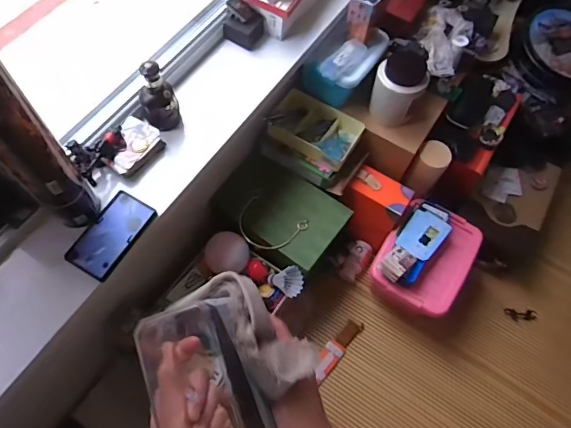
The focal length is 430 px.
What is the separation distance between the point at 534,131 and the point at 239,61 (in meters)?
0.800

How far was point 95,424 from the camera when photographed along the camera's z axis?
0.928 m

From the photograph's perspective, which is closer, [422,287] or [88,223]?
[88,223]

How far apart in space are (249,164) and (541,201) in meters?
0.784

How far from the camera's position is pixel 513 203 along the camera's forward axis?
1.125 m

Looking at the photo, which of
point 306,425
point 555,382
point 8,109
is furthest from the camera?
point 555,382

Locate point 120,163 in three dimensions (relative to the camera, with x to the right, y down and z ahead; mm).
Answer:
(-269, -82, 689)

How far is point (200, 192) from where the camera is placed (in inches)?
37.08

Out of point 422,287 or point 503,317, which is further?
point 503,317

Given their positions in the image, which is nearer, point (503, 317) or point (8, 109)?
point (8, 109)

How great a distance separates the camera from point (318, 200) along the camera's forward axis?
3.187ft

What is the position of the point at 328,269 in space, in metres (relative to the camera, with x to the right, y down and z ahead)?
(0.112, 0.144, 1.119)

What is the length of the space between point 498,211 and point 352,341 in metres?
0.500

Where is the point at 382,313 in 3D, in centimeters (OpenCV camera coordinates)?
(24.7, 25.5, 110.1)

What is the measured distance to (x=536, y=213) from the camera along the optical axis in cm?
113.6

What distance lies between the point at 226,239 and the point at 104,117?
0.353 m

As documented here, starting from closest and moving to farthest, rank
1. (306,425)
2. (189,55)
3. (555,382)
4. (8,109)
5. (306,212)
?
(306,425) < (8,109) < (189,55) < (306,212) < (555,382)

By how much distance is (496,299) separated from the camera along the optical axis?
112.8 cm

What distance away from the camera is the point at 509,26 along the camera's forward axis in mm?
1202

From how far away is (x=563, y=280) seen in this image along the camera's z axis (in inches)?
44.92

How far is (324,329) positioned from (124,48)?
0.858 meters

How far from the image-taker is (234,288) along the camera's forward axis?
41.2cm

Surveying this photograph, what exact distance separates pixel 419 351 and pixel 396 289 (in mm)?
219
